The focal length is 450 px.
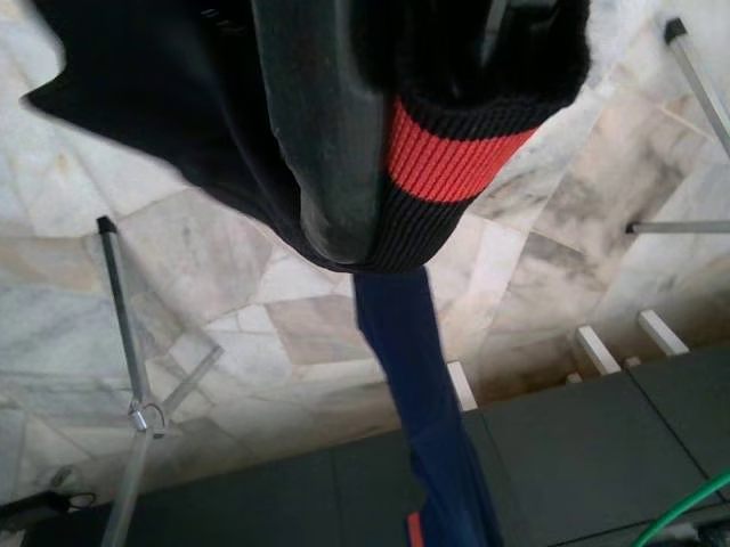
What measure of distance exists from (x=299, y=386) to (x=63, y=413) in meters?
0.619

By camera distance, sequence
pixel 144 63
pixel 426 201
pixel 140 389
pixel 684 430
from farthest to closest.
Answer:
pixel 684 430, pixel 140 389, pixel 144 63, pixel 426 201

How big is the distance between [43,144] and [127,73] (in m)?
0.784

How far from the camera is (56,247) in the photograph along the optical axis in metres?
0.885

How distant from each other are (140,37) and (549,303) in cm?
127.2

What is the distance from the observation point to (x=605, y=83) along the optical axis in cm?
86.4

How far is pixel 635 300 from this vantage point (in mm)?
1325

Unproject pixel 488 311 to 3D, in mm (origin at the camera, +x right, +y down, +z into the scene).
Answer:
(329, 87, 1237)

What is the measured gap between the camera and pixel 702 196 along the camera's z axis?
109.6 centimetres

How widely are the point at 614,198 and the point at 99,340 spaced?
1225 mm

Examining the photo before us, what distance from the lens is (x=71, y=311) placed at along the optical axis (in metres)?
0.990

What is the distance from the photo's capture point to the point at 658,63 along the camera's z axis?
0.858 m

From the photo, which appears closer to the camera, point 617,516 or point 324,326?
point 617,516

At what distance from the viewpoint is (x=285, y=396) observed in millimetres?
1325

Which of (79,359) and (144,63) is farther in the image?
(79,359)

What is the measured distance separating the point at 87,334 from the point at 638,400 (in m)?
1.274

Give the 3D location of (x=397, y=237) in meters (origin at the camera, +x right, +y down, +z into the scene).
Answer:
(0.005, -0.007, 0.075)

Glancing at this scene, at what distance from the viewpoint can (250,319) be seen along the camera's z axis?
1.099 meters

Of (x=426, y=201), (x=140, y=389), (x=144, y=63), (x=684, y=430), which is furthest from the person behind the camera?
(x=684, y=430)

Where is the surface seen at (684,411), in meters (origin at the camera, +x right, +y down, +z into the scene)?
(0.713, 0.298, 1.024)

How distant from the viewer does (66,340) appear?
1039 mm

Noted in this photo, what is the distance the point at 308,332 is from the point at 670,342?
0.982 m

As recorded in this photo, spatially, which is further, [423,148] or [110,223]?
[110,223]
